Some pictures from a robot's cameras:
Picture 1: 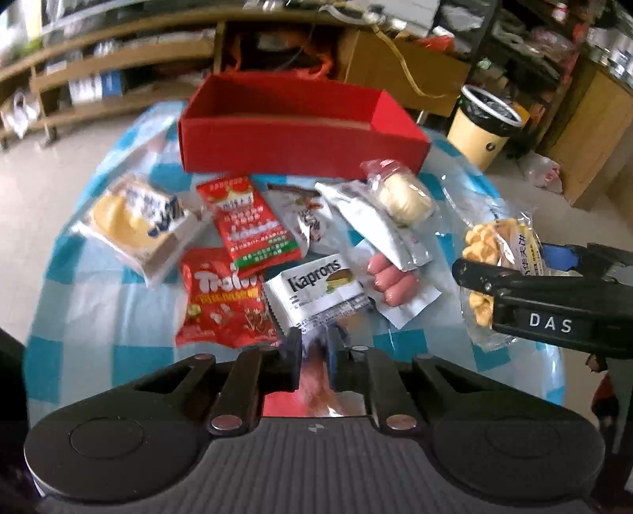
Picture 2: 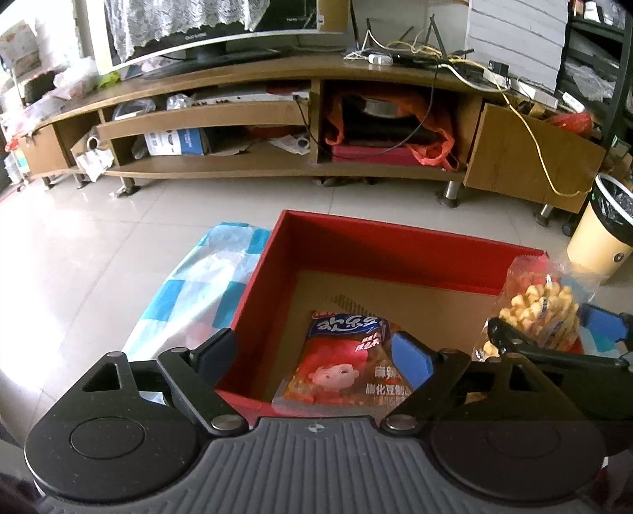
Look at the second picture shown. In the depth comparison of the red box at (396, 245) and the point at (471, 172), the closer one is the red box at (396, 245).
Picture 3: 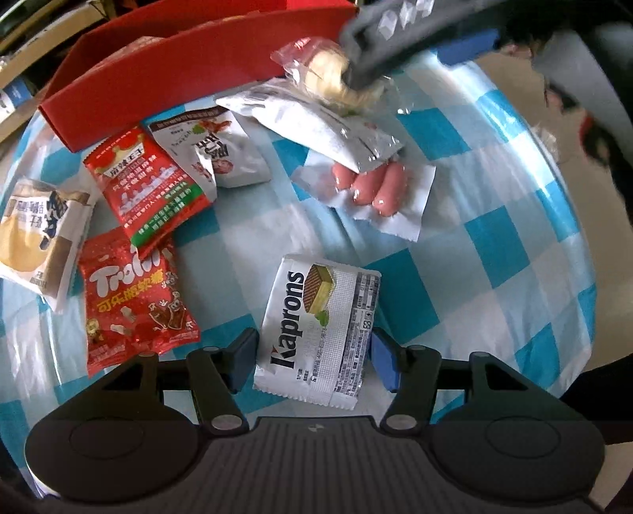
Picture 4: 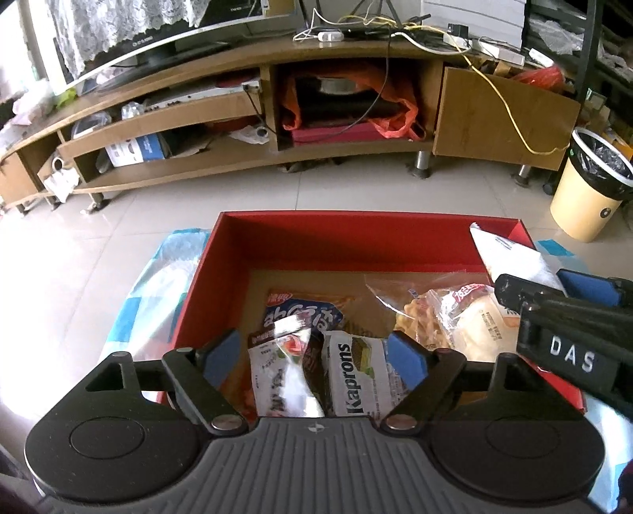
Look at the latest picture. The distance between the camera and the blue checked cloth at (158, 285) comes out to 0.29 m.
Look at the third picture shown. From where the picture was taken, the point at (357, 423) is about 0.06 m away.
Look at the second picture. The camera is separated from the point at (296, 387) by 0.17 m.
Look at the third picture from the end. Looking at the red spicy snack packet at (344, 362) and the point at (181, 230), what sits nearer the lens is the red spicy snack packet at (344, 362).
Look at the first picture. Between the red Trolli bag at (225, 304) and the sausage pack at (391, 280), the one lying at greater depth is the sausage pack.
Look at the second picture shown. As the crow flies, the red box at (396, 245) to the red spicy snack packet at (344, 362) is 0.14 m.
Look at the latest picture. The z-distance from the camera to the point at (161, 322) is 0.25 m.
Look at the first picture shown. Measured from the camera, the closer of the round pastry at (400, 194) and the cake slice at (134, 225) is the cake slice.
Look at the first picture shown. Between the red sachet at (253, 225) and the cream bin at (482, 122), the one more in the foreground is the red sachet.
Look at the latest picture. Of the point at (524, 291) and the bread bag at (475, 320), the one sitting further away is the bread bag at (475, 320).
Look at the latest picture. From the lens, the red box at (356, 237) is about 0.26 m away.
